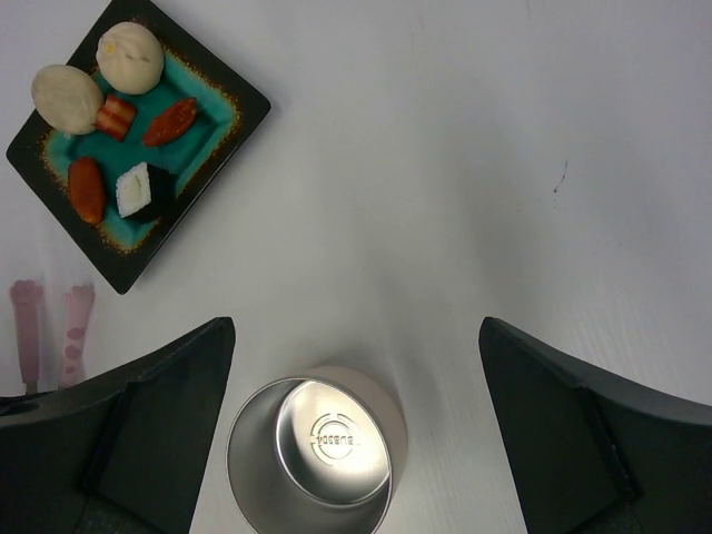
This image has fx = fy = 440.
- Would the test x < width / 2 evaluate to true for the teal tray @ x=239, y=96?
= yes
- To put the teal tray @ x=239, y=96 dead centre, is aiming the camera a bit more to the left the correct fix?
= yes
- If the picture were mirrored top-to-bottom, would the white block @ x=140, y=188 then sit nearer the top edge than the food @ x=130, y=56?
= yes
